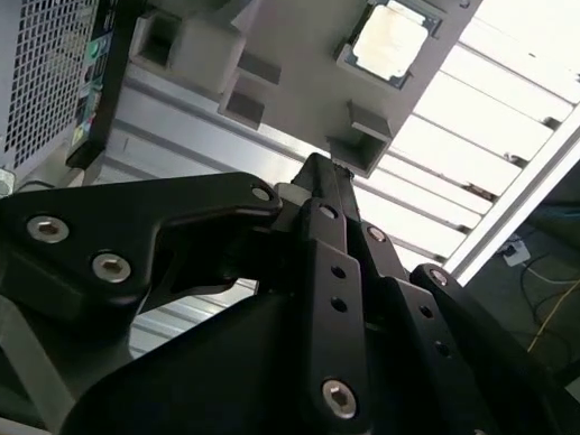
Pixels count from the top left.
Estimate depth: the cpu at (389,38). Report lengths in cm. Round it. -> 31 cm
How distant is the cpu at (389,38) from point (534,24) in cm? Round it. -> 11 cm
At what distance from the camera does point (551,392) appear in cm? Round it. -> 9 cm
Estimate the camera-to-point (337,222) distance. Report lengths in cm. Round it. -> 12 cm
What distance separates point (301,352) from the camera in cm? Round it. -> 7 cm
